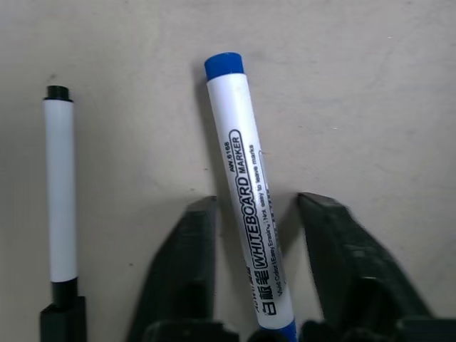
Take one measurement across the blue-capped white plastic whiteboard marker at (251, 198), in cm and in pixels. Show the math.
Real size ≈ 1.4 cm
Endpoints: (232, 203), (269, 195)
Apparent size = √((269 − 232)² + (203 − 195)²) = 38 px
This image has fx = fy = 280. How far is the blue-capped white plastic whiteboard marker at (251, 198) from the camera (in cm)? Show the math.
Distance from the camera = focal length × real size / apparent size = 280 × 1.4 / 38 = 10.3 cm
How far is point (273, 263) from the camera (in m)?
0.103
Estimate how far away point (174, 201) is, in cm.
10.9
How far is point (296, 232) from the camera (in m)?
0.109
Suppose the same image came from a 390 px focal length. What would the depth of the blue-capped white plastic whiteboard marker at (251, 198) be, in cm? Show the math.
Distance from the camera = focal length × real size / apparent size = 390 × 1.4 / 38 = 14.4 cm
